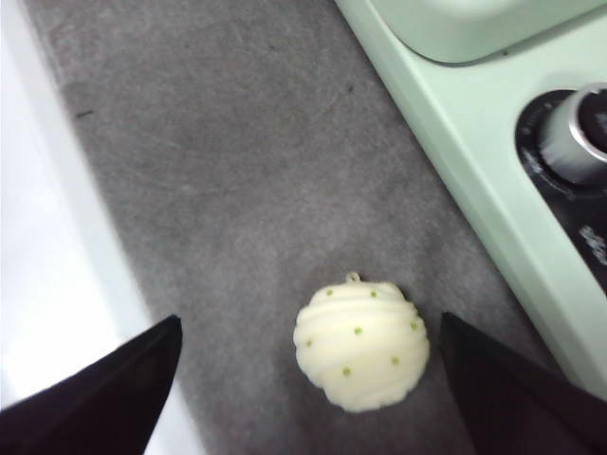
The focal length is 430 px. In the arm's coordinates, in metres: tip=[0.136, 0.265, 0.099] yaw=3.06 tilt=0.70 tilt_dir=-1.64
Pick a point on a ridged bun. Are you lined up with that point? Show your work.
Ridged bun: at (362, 343)
Spot straight below the gripper: (313, 341)
Offset right in the picture ≈ 0.020 m
Offset up in the picture ≈ 0.000 m
Picture right, in the arm's axes = (cos(yaw), sin(yaw)) = (cos(3.06), sin(3.06)) = (-0.997, 0.082)
Picture up, in the arm's axes = (-sin(yaw), cos(yaw)) = (-0.082, -0.997)
Move = offset right × picture right + offset up × picture up = 0.020 × (-0.997, 0.082) + 0.000 × (-0.082, -0.997) = (-0.020, 0.002) m
Target = tip + move = (0.136, 0.265) + (-0.020, 0.002) = (0.116, 0.267) m
Length of the move = √((-0.020)² + 0.002²) = 0.02010 m
Lined up (within 0.02 m)? 0.02010 ≥ 0.02, so no
